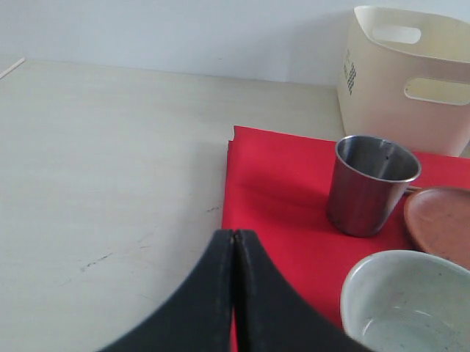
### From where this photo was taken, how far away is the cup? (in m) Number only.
0.315

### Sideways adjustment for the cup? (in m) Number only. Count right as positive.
+0.118

